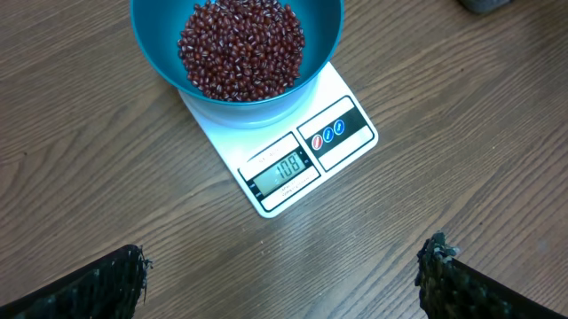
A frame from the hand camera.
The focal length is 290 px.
fingers -> the scale at 342,93: lateral, vertical, depth?
[A] 60 mm to the right; 1 mm up; 235 mm forward
[B] 60 mm to the left; 1 mm up; 235 mm forward
[A]

Is the closest approach of the TCP's axis to the bowl at 324,35 within 40 mm?
[A] No
[B] Yes
[A]

Quick check: fingertips to the bowl at 324,35, along the approach axis, how far?
[A] 206 mm
[B] 106 mm
[A]

